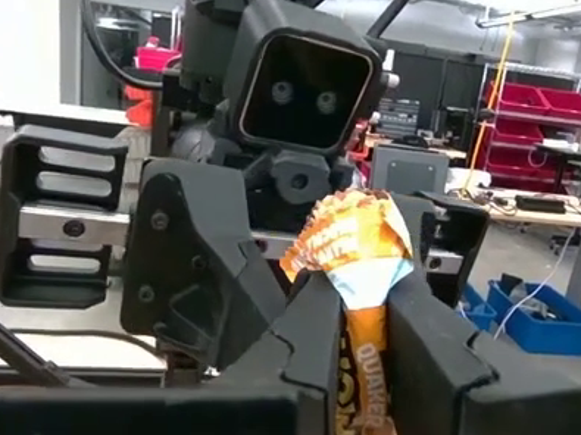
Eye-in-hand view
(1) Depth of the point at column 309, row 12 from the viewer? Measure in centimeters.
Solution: 18.8
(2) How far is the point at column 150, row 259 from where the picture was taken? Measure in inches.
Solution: 6.0
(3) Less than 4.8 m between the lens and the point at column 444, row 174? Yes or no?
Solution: Yes
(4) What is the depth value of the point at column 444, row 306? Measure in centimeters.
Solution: 8.3
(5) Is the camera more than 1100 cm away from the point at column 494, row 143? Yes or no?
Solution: No
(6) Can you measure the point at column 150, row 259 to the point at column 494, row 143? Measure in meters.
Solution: 4.807
